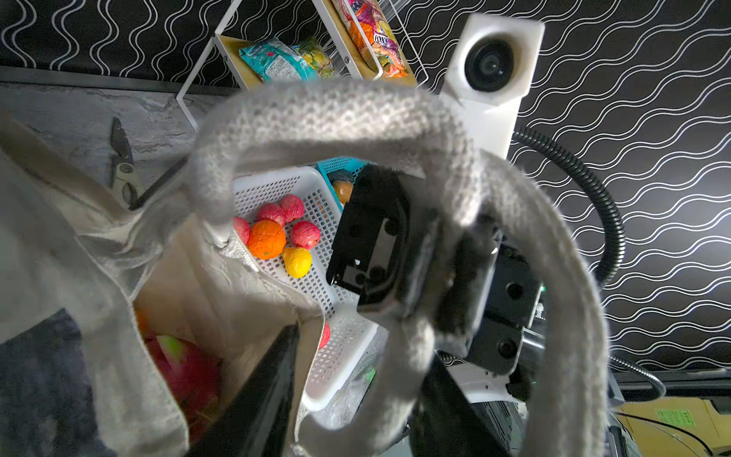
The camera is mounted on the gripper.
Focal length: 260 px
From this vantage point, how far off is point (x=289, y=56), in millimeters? 432 millimeters or so.
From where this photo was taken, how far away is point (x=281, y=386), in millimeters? 75 millimeters.
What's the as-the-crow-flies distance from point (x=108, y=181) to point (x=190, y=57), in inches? approx 10.6 inches
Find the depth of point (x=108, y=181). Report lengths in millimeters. Roughly 353 millimeters.
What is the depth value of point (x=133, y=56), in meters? About 0.420 meters.
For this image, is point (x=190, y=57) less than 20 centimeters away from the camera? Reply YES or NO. NO.
